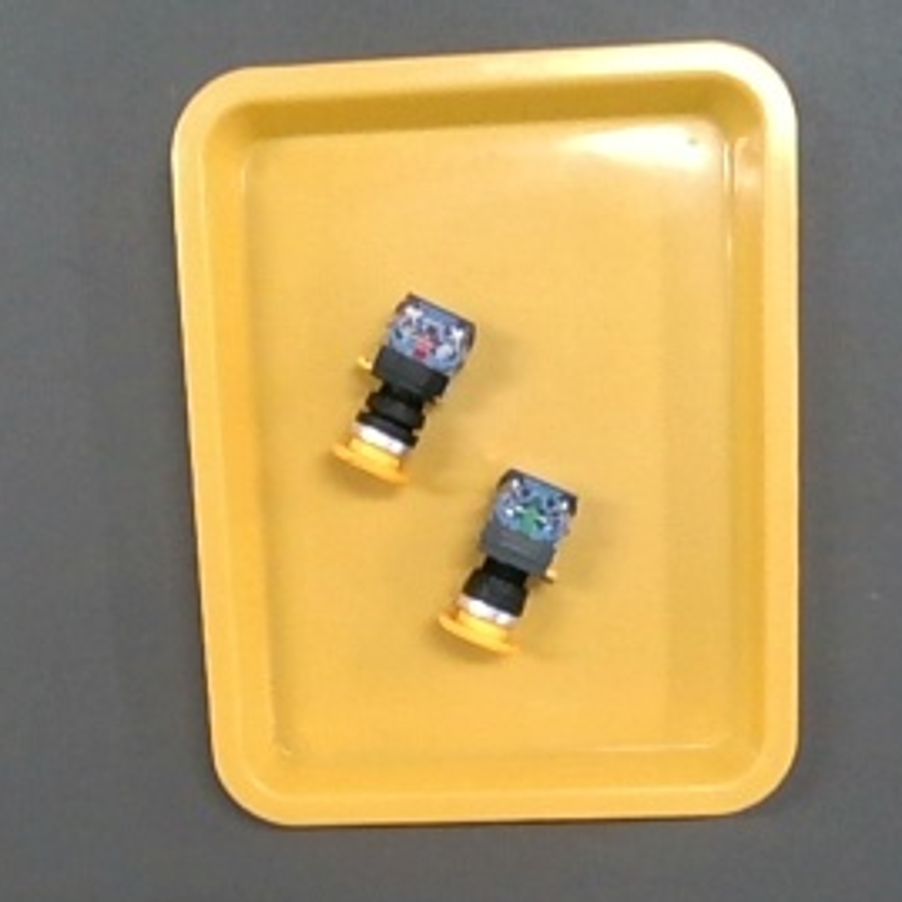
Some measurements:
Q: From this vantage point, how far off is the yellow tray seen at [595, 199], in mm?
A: 572 millimetres
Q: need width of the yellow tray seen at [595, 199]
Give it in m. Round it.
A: 0.26 metres
